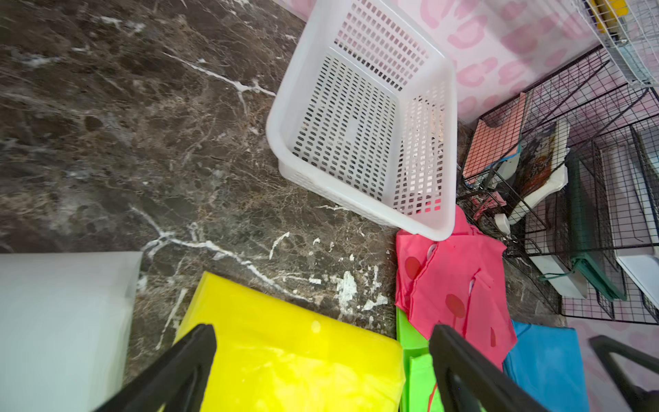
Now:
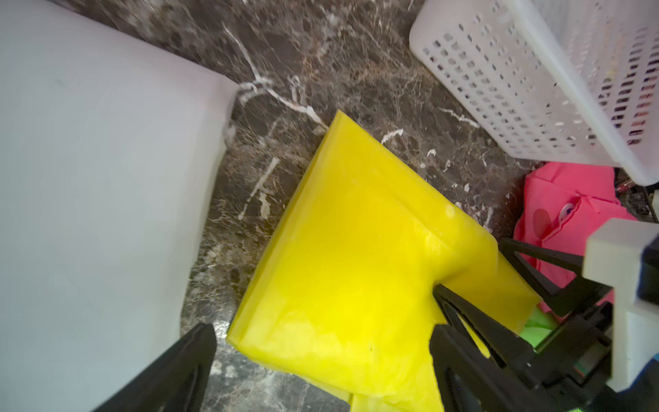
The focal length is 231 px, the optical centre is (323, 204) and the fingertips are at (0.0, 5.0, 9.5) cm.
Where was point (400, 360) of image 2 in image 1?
out of view
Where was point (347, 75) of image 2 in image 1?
[236, 207]
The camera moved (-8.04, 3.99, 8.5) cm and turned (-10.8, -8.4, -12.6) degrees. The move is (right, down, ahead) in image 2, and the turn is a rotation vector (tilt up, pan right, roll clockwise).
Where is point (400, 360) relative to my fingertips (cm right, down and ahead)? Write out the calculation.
In image 1: out of view, so can't triangulate
Depth ≈ 19.5 cm
Right of the camera ≈ 6.5 cm
Down from the camera ≈ 12.3 cm
From the fingertips = (right, down, depth) - fingertips = (6.5, 12.3, 19.5) - (0.0, 5.0, 9.5) = (6.5, 7.3, 10.0) cm
Is that point where the fingertips would close? no
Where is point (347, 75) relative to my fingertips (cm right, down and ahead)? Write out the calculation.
In image 1: (236, 207)
Lens distortion: small, but non-square pixels can throw off triangulation
Depth ≈ 21.0 cm
Right of the camera ≈ 2.2 cm
Down from the camera ≈ -11.1 cm
From the fingertips = (right, down, depth) - fingertips = (2.2, -11.1, 21.0) - (0.0, 5.0, 9.5) = (2.2, -16.1, 11.5) cm
Is that point where the fingertips would close? no
